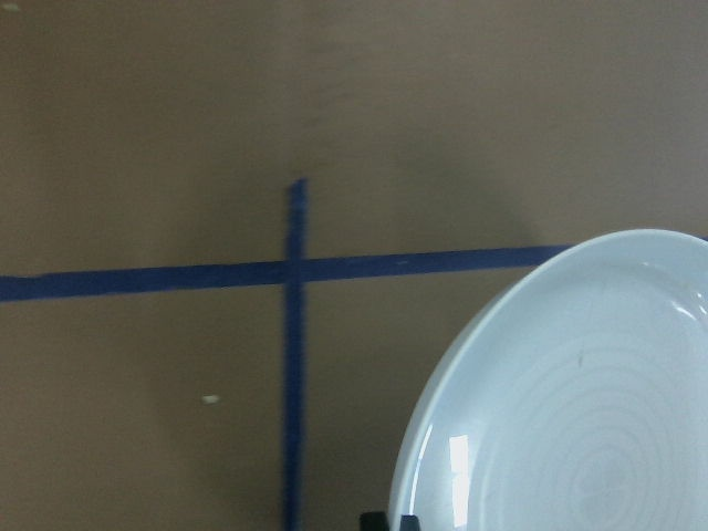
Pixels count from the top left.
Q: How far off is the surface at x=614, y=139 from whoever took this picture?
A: 9.9 in
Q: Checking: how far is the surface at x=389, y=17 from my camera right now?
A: 8.7 in
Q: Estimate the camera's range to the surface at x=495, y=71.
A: 9.2 in
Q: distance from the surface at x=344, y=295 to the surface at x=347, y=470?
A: 3.1 in
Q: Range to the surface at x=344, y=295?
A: 8.7 in
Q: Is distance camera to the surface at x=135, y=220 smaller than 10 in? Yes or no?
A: yes
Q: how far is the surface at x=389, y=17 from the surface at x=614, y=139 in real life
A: 4.9 in
